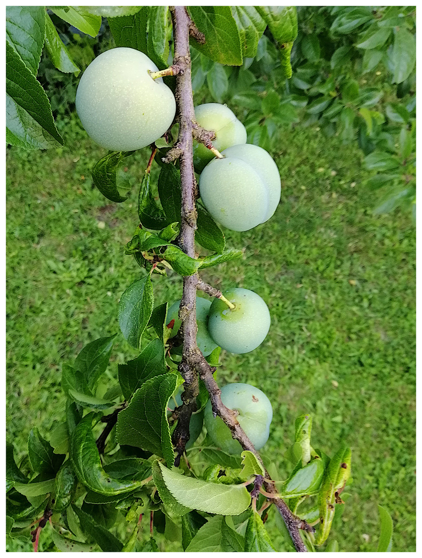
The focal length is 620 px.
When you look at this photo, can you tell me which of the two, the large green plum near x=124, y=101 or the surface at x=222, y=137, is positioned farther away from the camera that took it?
the surface at x=222, y=137
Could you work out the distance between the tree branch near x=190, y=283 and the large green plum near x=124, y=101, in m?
0.083 meters
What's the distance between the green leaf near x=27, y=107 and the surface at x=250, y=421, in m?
0.185 meters
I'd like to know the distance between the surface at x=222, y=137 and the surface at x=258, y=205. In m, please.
0.039 meters
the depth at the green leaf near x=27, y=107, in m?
0.262 meters
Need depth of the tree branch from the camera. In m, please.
0.279 meters
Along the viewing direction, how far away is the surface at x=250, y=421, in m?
0.321 meters
